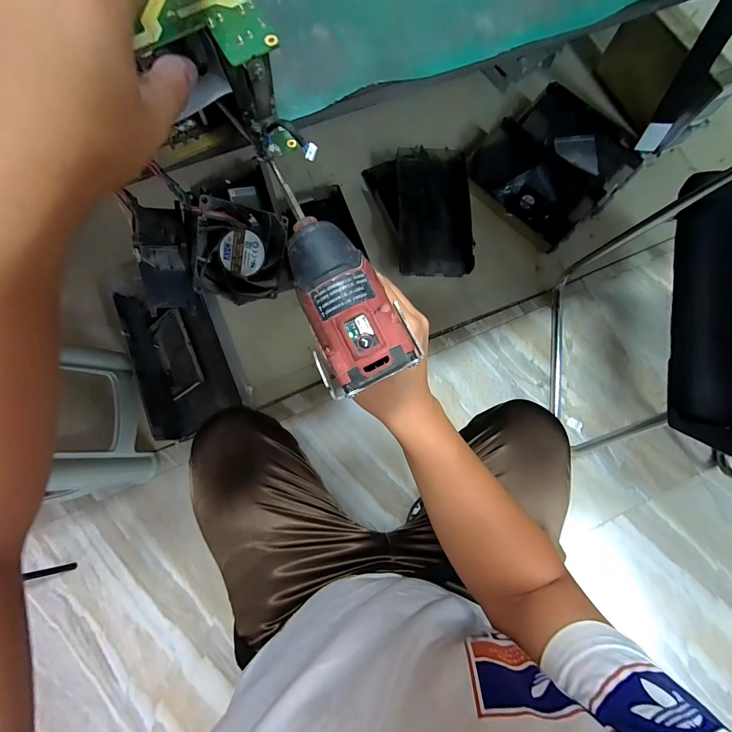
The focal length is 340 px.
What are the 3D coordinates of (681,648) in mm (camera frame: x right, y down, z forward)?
(783, 700, 832)

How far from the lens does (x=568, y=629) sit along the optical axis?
25.3cm

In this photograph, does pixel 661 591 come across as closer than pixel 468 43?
No

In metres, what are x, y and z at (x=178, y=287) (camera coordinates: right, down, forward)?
(-0.176, -0.073, 0.315)

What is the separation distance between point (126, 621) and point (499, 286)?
4.331ft

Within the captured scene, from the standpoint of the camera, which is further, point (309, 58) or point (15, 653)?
point (309, 58)

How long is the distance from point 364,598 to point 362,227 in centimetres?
99.4

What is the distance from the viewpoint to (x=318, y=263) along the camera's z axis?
0.692ft

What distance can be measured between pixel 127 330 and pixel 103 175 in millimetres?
920

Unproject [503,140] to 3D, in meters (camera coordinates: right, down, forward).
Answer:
(0.418, -0.685, 1.019)

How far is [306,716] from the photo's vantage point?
0.727 feet

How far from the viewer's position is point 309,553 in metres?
0.490

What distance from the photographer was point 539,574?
0.967ft

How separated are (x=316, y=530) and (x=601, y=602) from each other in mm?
853

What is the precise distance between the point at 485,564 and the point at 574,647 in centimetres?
7.9

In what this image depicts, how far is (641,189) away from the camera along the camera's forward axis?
1273 millimetres

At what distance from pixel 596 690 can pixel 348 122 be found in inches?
51.56

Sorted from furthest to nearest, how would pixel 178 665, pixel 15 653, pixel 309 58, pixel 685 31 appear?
pixel 685 31 → pixel 178 665 → pixel 309 58 → pixel 15 653

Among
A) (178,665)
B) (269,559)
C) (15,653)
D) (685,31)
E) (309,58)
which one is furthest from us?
(685,31)

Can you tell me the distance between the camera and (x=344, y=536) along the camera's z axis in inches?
20.36

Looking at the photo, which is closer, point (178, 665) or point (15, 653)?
point (15, 653)

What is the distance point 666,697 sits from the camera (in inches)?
8.27

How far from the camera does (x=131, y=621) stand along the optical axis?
82.7 cm
